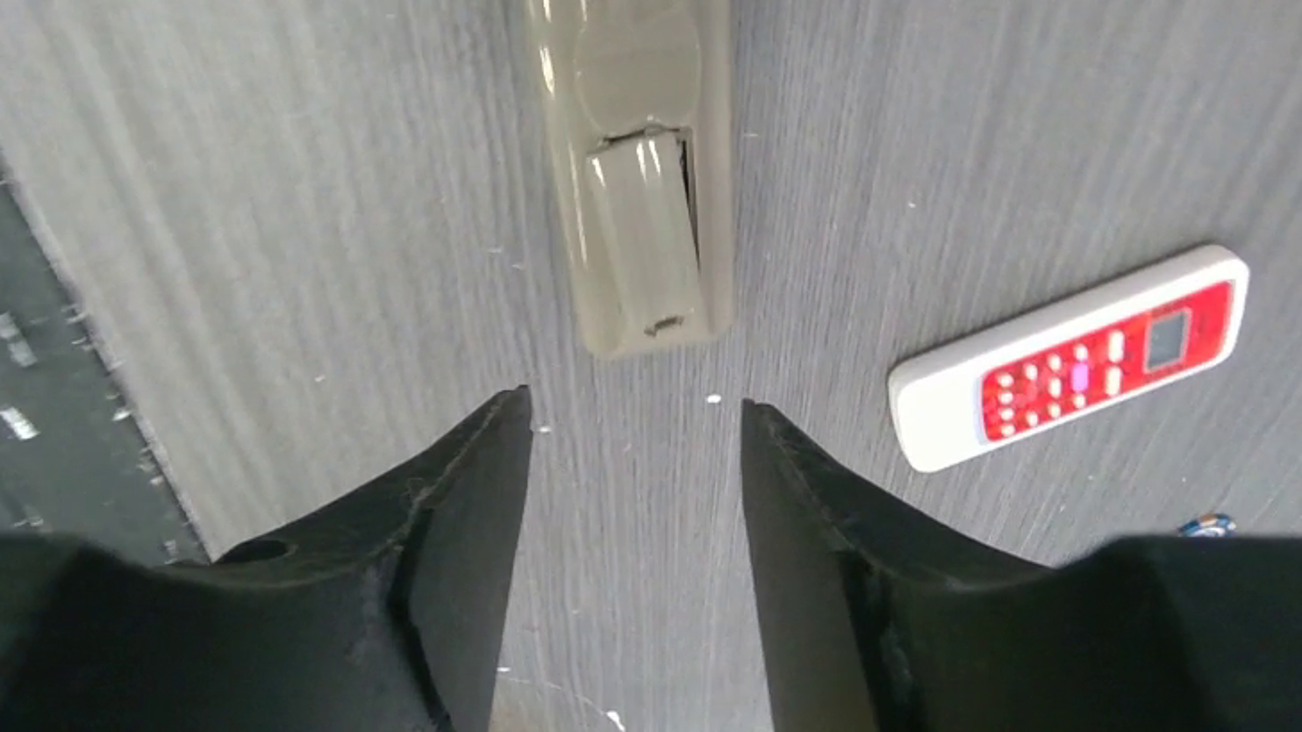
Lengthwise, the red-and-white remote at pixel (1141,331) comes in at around thirteen centimetres.
